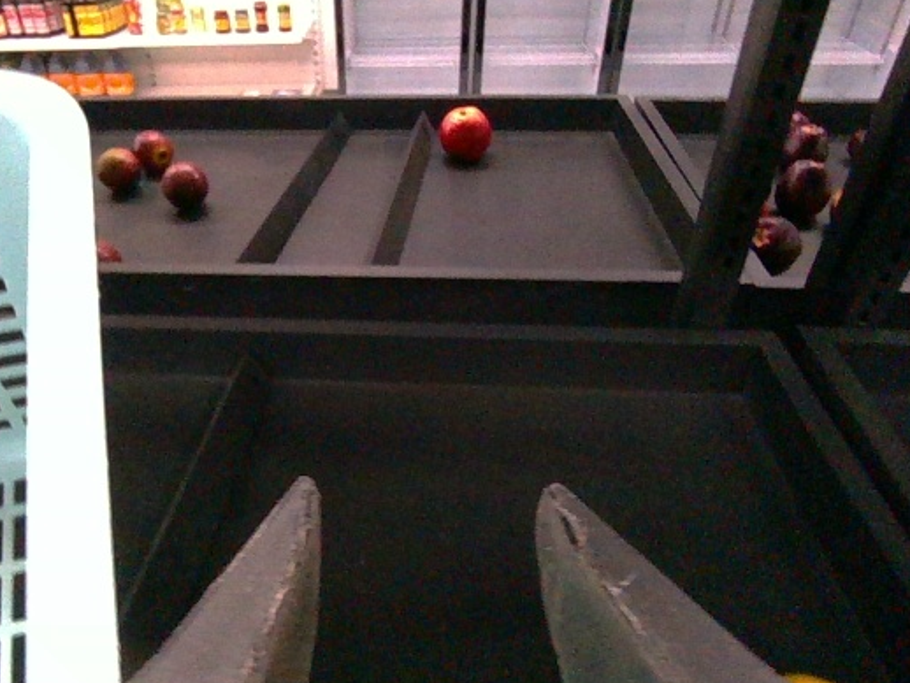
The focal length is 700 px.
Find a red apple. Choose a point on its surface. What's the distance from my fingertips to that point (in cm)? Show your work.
Where the fingertips would meet: at (422, 506), depth ≈ 10.0 cm
Red apple: at (185, 186), depth ≈ 113.6 cm
Ahead = object depth - fingertip depth = 113.6 - 10.0 = 103.6 cm
Right of the fingertips ≈ -30.5 cm
Down from the fingertips ≈ -28.6 cm
Total distance = sqrt(ahead^2 + right^2 + down^2) = sqrt(103.6^2 + (-30.5)^2 + (-28.6)^2) = 111.7 cm
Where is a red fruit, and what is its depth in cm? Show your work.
Pixel: (466, 129)
Edge pixels: (465, 106), (465, 162)
Apparent span = 162 - 106 = 56 px
True span ≈ 10.2 cm
Depth = focal length * true span / apparent span = 700 * 10.2 / 56 = 127.5 cm
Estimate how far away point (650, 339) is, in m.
0.748
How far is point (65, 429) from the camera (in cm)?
17.2
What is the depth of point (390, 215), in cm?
106.6
